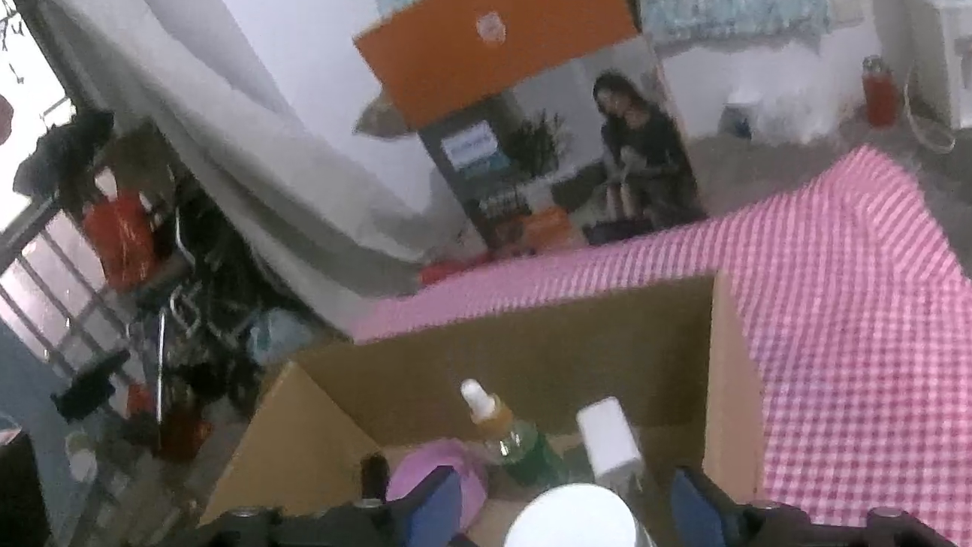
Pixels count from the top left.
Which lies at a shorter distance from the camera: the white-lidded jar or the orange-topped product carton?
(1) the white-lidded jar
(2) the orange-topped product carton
1
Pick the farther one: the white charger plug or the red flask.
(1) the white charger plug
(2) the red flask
2
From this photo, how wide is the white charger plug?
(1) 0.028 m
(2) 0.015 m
1
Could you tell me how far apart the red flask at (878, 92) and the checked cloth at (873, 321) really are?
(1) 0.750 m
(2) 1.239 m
2
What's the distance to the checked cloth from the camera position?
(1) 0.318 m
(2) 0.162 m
1
